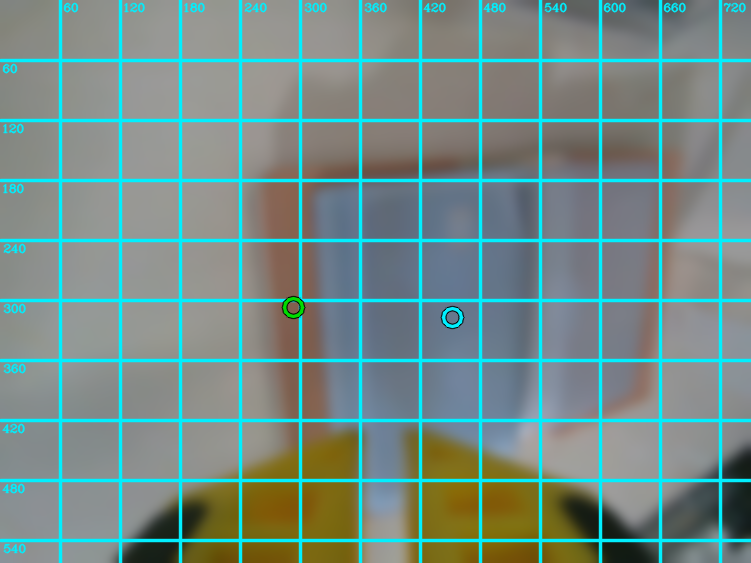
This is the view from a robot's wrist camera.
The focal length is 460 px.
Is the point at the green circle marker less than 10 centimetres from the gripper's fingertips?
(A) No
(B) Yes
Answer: B
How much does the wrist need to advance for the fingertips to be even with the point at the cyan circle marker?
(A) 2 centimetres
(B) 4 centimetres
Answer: B
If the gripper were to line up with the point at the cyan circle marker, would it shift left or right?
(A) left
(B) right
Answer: B
